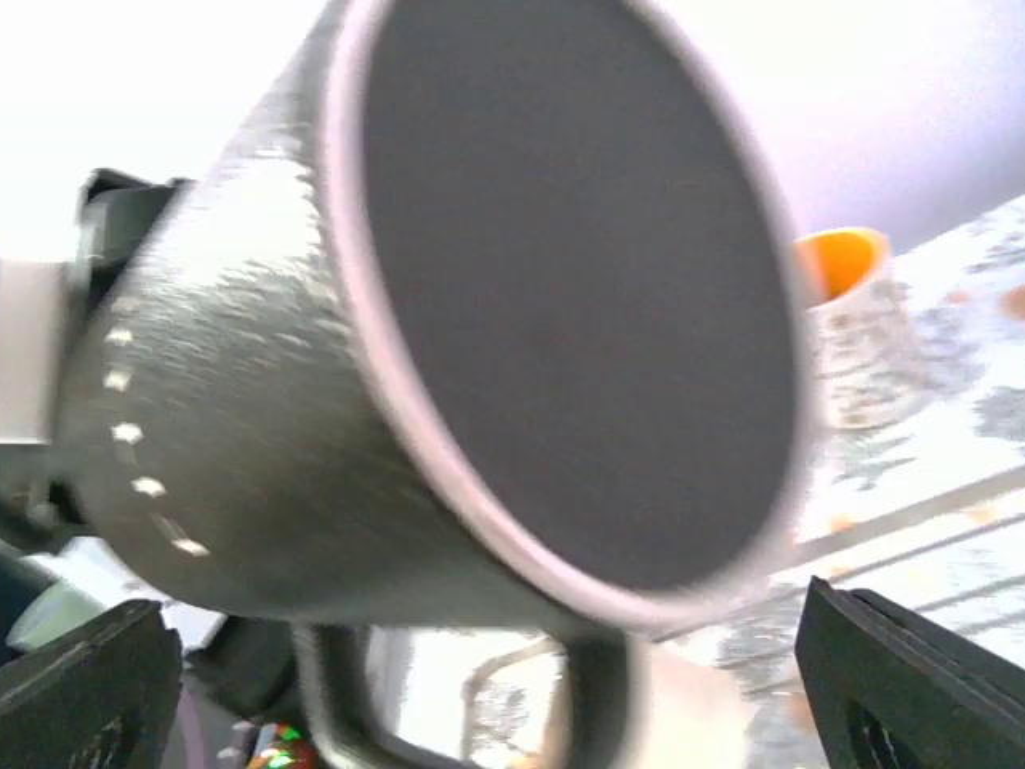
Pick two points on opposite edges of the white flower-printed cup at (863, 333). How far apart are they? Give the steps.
Real size ~ 13.9 cm
Edge pixels: (846, 229), (879, 427)
Size in the image = sqrt((879 - 846)**2 + (427 - 229)**2) = 201 px
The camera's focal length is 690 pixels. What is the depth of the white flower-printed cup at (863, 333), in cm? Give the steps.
Distance = focal length * real size / size in the image = 690 * 13.9 / 201 = 47.7 cm
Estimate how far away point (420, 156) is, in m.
0.06
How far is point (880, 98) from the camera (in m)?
0.58
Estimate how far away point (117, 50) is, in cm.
57.5
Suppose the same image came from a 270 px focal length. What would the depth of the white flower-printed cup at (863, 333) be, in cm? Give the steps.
Distance = focal length * real size / size in the image = 270 * 13.9 / 201 = 18.7 cm
